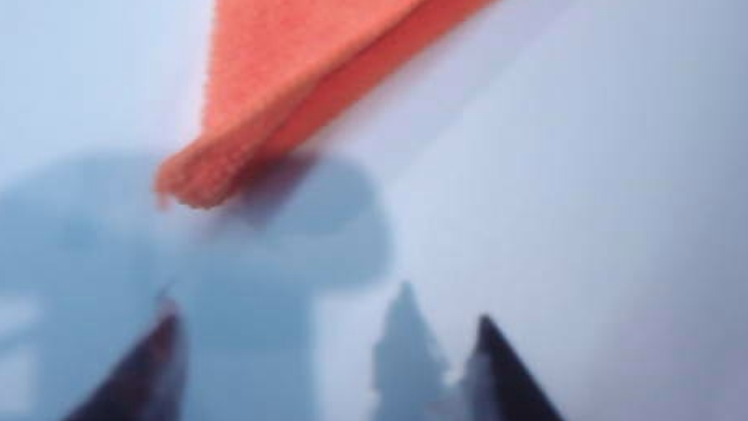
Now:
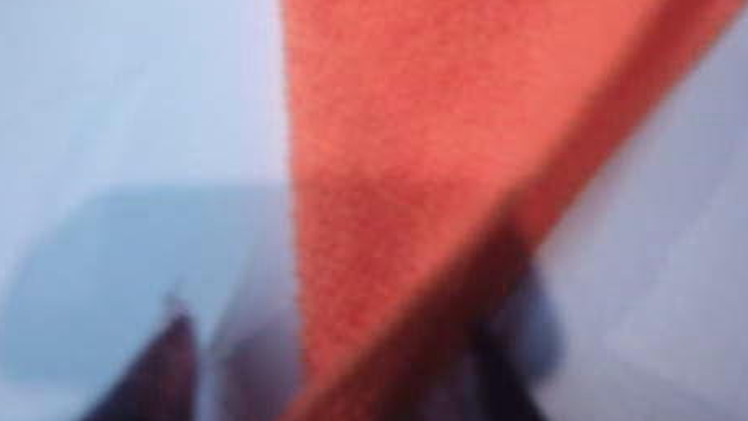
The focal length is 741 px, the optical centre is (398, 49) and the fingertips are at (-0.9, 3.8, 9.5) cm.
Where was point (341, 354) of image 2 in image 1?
[229, 119]
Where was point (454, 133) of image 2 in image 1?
[331, 7]
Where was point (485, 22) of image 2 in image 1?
out of view
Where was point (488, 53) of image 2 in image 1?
out of view
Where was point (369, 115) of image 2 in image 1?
out of view
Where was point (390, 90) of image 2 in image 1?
out of view
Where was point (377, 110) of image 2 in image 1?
out of view
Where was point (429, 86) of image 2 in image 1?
out of view
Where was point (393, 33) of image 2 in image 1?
out of view
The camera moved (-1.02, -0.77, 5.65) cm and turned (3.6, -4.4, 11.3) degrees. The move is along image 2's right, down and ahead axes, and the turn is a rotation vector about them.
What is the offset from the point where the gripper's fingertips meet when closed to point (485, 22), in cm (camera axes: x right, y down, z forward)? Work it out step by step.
Match in image 1: out of view, so can't triangulate
Depth by eye: about 12.1 cm
Right of the camera = (x - centre x) * depth / focal length = (485 - 398) * 12.1 / 741 = 1.4 cm
Down from the camera = (y - centre y) * depth / focal length = (22 - 49) * 12.1 / 741 = -0.4 cm
From the fingertips = (right, down, depth) - fingertips = (1.4, -0.4, 12.1) - (-0.9, 3.8, 9.5) = (2.3, -4.2, 2.6) cm
Is that point where the fingertips would close? no
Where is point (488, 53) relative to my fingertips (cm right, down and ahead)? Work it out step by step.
Match in image 1: out of view, so can't triangulate
Depth by eye: about 11.9 cm
Right of the camera = (x - centre x) * depth / focal length = (488 - 398) * 11.9 / 741 = 1.4 cm
Down from the camera = (y - centre y) * depth / focal length = (53 - 49) * 11.9 / 741 = 0.1 cm
From the fingertips = (right, down, depth) - fingertips = (1.4, 0.1, 11.9) - (-0.9, 3.8, 9.5) = (2.3, -3.7, 2.4) cm
Is that point where the fingertips would close? no
